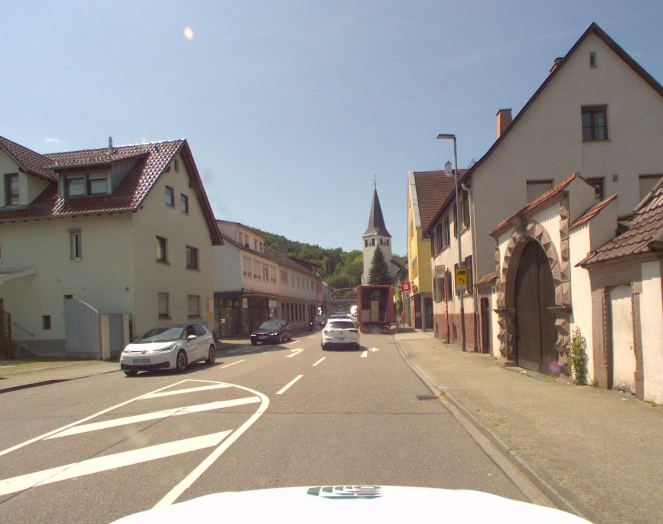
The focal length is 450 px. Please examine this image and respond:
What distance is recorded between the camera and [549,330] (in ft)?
35.9

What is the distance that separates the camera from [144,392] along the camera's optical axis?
9.58 m

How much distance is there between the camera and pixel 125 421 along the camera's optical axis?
21.7 feet

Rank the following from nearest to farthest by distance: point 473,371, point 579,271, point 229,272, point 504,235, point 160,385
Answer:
point 579,271
point 160,385
point 473,371
point 504,235
point 229,272

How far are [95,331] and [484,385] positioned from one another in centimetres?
1662

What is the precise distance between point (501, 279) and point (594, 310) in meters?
5.60

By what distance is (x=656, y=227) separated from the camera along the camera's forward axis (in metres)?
6.93

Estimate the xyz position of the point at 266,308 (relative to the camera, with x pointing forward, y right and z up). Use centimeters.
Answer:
(4209, -612, -441)

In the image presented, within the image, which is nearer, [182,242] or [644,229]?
[644,229]

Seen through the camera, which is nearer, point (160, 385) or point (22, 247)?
point (160, 385)

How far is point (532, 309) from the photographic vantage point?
1220 centimetres

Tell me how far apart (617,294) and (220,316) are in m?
31.2

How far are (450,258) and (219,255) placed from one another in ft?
65.7

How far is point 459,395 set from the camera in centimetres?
774

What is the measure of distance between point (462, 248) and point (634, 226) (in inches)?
438

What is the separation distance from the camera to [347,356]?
17508mm

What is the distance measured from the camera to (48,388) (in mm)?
11453

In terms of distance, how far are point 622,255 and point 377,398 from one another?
463 cm

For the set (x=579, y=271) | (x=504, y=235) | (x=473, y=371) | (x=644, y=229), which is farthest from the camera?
(x=504, y=235)

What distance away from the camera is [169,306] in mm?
24605

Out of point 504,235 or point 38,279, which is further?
point 38,279

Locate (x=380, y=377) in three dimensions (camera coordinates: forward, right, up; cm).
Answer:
(1106, 122, -286)

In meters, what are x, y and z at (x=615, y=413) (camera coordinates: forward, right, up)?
(5.90, 3.85, -2.03)
